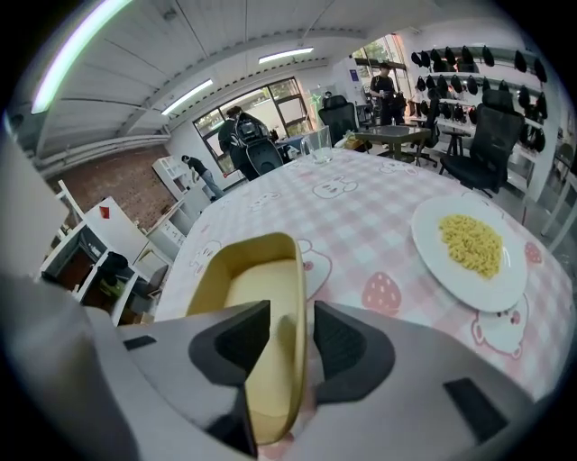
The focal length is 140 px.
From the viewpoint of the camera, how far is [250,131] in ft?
3.931

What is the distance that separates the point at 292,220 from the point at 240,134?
4.745ft

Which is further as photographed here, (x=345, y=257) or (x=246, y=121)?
(x=246, y=121)

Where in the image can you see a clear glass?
[317, 144]

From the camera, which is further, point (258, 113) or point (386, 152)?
point (258, 113)

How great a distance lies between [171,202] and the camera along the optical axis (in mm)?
2838

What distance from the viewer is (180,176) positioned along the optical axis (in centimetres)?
319.3

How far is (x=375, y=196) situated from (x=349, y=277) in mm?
155

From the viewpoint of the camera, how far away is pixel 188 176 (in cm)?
351.4

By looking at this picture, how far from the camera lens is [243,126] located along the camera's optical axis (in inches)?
45.97

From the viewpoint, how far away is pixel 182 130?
303.6cm

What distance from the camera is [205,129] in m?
3.380

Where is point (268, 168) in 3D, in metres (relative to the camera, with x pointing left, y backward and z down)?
(0.232, -1.312, -0.669)

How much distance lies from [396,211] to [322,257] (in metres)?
0.127

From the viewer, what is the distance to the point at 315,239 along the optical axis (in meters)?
0.188

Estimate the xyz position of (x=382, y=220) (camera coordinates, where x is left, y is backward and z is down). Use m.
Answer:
(-0.124, -0.163, -0.018)

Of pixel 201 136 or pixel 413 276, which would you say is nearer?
pixel 413 276

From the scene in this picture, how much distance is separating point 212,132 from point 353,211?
543.0 cm
